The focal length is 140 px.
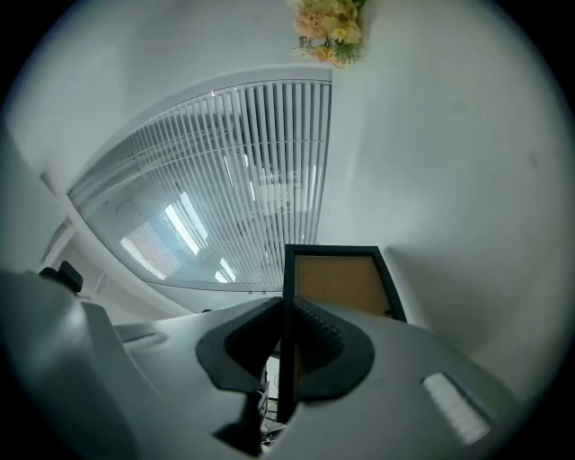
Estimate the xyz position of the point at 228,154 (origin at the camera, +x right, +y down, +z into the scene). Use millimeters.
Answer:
(-186, -232, 373)

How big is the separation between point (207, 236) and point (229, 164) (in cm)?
37.6

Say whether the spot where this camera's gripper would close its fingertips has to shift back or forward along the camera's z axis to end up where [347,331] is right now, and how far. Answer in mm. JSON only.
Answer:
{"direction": "back", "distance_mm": 52}

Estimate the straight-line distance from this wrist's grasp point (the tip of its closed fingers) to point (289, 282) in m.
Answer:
0.01

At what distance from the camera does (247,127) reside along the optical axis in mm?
320

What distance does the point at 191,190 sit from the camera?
17.37 inches

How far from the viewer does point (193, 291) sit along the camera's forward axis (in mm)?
1030

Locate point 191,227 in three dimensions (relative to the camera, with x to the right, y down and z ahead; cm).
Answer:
(-44.7, -0.2, 55.3)

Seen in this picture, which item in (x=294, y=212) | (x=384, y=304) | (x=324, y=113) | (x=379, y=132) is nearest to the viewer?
(x=384, y=304)

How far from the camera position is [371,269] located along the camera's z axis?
0.12m

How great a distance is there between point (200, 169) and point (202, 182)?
0.163 feet

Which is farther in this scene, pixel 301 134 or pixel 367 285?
pixel 301 134

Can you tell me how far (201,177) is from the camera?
1.357ft

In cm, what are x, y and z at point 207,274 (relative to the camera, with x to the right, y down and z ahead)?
(-56.0, 31.9, 82.9)

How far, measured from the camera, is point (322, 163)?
38.8 cm

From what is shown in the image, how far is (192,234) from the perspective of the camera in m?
0.58

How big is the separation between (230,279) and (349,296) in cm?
94.5

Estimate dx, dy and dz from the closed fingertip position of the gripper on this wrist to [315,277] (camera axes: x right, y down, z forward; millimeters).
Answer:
(32, -8, 12)

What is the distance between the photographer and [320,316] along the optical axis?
0.07 m

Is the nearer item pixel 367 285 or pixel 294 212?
pixel 367 285

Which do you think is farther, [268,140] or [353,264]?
[268,140]

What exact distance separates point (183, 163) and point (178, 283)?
3.558 feet

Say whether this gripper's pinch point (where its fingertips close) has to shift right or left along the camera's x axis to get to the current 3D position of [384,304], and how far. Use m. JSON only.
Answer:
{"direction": "right", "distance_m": 0.100}

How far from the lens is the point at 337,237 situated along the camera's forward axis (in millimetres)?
354

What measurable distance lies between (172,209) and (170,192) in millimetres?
86

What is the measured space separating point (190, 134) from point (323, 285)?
0.52 metres

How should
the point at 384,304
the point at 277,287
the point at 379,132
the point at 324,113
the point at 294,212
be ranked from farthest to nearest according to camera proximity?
the point at 277,287 > the point at 294,212 > the point at 324,113 > the point at 379,132 > the point at 384,304
